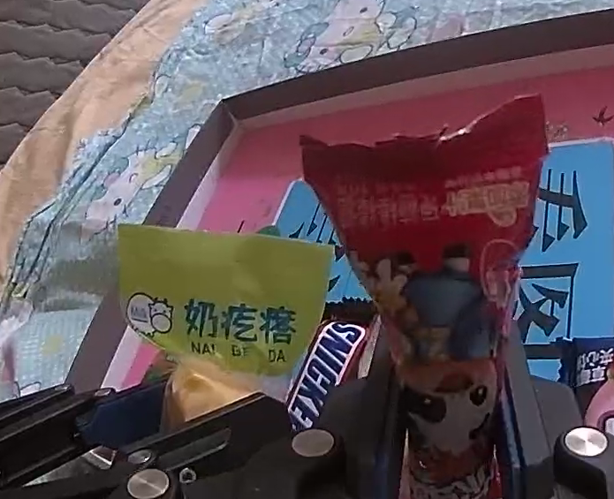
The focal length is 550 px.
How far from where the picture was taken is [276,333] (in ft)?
0.561

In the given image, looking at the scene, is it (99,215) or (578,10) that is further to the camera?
(99,215)

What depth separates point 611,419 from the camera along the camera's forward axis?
0.361 feet

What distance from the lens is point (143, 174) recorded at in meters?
0.394

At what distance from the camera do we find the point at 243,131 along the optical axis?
0.344 m

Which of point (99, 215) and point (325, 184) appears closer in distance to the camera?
point (325, 184)

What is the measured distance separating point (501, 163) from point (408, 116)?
201 millimetres

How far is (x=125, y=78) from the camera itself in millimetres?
557

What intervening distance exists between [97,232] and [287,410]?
260 millimetres

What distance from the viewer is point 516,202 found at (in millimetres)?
77

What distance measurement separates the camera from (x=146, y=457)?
134 millimetres

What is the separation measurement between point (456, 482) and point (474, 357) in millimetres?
31

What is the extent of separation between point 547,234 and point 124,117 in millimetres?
416

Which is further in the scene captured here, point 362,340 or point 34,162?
point 34,162

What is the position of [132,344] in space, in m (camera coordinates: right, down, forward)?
(-0.094, 0.050, 0.276)

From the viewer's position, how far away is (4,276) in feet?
1.441

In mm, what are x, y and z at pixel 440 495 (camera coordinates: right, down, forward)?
(24, 51, 101)

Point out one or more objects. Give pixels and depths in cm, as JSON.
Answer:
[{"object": "red packet", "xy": [450, 288], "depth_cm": 8.3}]
